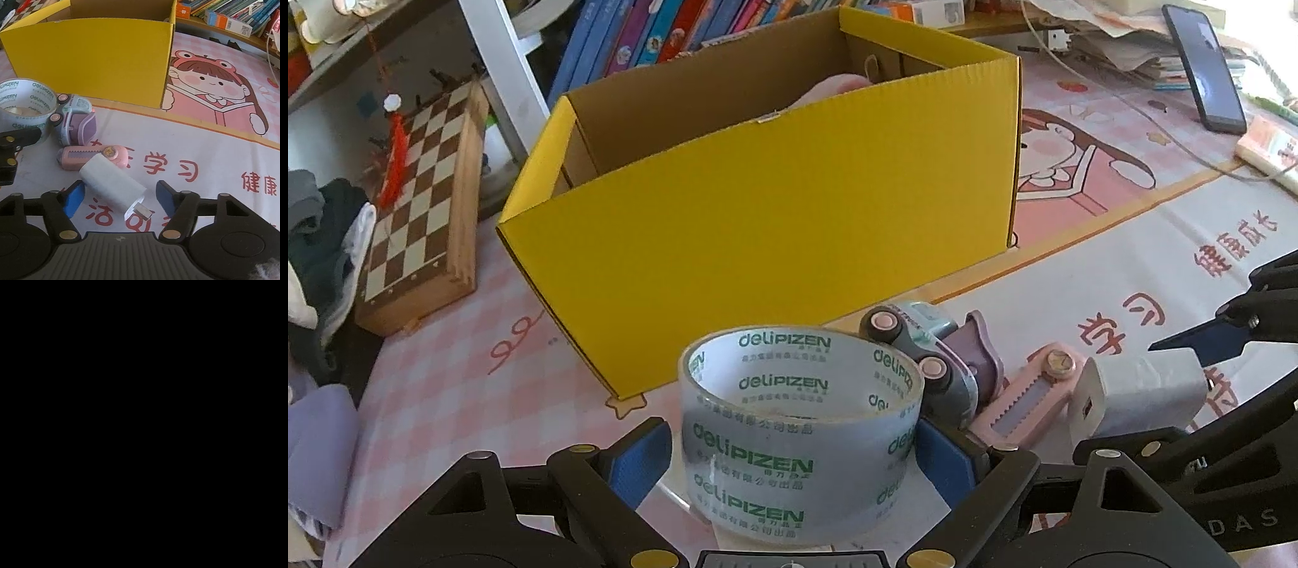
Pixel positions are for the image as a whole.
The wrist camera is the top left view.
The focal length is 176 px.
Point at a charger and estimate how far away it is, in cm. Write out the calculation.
Pixel: (112, 186)
Edge pixels: (107, 201), (130, 176)
Size in pixels = √((130 - 107)² + (201 - 176)²) = 34 px
Real size ≈ 2.6 cm
Depth = focal length × real size / size in pixels = 176 × 2.6 / 34 = 13.5 cm
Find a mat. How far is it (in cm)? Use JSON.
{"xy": [219, 138], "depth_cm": 19.9}
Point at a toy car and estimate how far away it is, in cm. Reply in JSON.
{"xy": [76, 120], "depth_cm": 17.7}
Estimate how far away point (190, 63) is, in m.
0.30
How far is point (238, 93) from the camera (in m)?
0.25
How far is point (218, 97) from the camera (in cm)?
24.3
